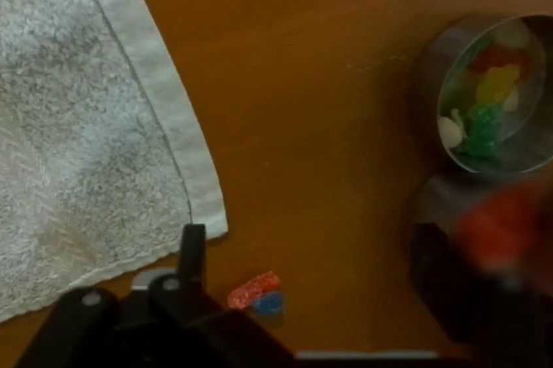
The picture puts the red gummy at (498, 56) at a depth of 19 centimetres.
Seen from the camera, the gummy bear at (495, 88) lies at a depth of 19 centimetres.
